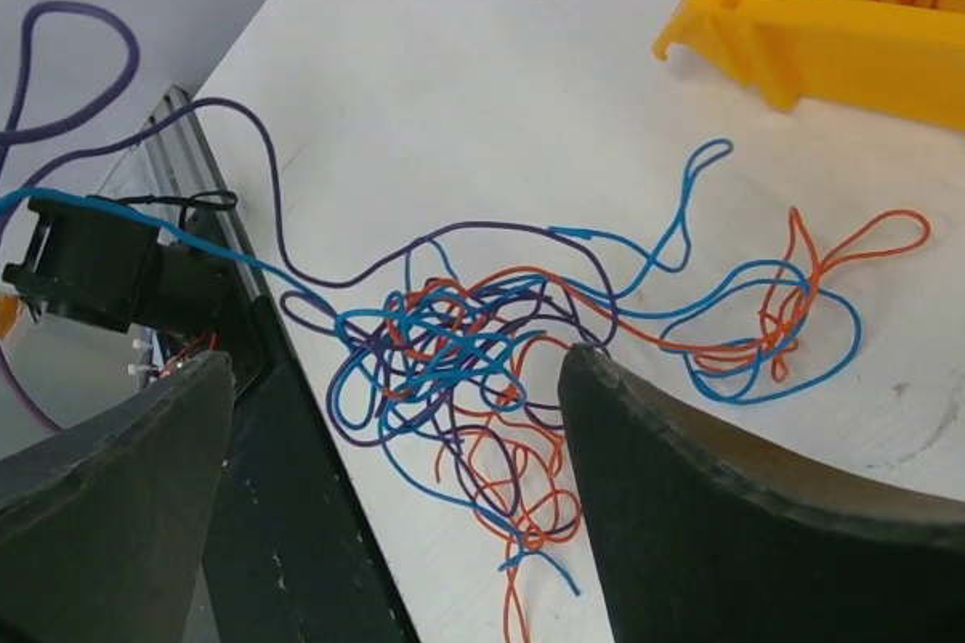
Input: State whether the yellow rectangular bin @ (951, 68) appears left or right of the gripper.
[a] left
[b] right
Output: [b]
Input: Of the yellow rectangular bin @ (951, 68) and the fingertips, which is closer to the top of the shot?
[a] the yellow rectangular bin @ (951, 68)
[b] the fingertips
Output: [a]
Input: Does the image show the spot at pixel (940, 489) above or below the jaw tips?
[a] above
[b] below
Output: [b]
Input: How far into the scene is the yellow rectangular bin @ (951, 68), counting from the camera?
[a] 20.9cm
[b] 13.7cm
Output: [a]
